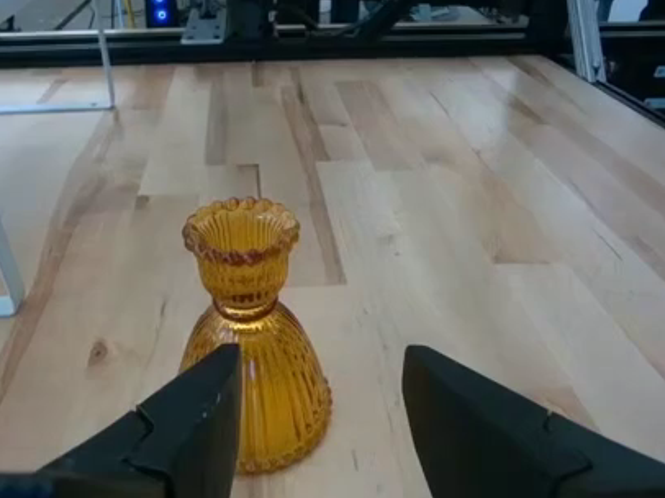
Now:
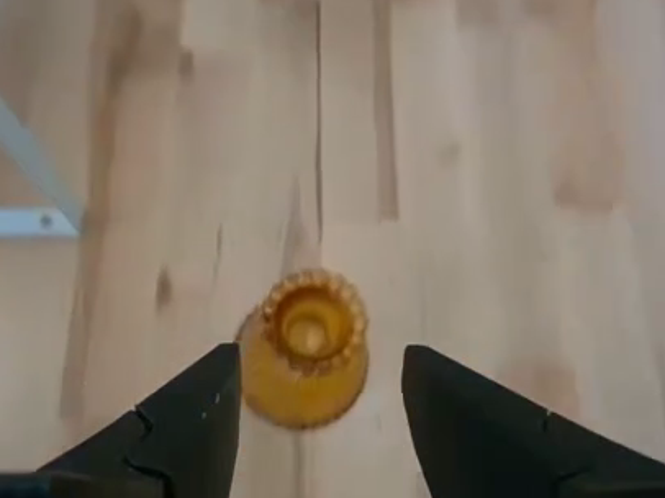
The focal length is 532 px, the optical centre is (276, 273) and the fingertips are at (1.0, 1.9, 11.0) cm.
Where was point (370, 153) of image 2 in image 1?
[312, 244]
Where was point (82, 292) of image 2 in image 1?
[6, 359]
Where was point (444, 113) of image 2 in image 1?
[375, 218]
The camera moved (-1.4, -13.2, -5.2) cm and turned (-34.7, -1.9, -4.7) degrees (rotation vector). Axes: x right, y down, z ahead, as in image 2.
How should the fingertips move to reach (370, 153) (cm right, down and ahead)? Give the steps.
Same point in image 1: (312, 244)
Lens distortion: small
With the camera's turn undone = (312, 244) rotated by (34.7, 1.9, 4.7) degrees = (361, -135)
Shift in y = -135 - 153 = -288 px
Pixels from centre = -135 - 273 = -408 px
Depth = (focal length · move down - pixels from centre · move ahead) / shift = (532 · (-13.2) - (-408) · (-5.2)) / (-288) = (-7022.4 - 2121.6) / (-288) = -9144 / (-288) = 31.8 cm
Right of the camera = (x - centre x) · depth / focal length = (370 - 276) · 31.8 / 532 = 5.6 cm
Down from the camera = (y - centre y) · depth / focal length = (153 - 273) · 31.8 / 532 = -7.2 cm
Offset = (right, down, depth) - fingertips = (5.6, -7.2, 31.8) - (1.0, 1.9, 11.0) = (4.6, -9.1, 20.8) cm
Between the fingers? no
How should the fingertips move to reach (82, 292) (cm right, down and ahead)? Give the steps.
Same point in image 1: (6, 359)
Lens distortion: small
With the camera's turn undone = (6, 359) rotated by (34.7, 1.9, 4.7) degrees = (9, -5)
Shift in y = -5 - 292 = -297 px
Pixels from centre = -5 - 273 = -278 px
Depth = (focal length · move down - pixels from centre · move ahead) / shift = (532 · (-13.2) - (-278) · (-5.2)) / (-297) = (-7022.4 - 1445.6) / (-297) = -8468 / (-297) = 28.5 cm
Right of the camera = (x - centre x) · depth / focal length = (82 - 276) · 28.5 / 532 = -10.4 cm
Down from the camera = (y - centre y) · depth / focal length = (292 - 273) · 28.5 / 532 = 1.0 cm
Offset = (right, down, depth) - fingertips = (-10.4, 1.0, 28.5) - (1.0, 1.9, 11.0) = (-11.4, -0.9, 17.5) cm
Between the fingers? no
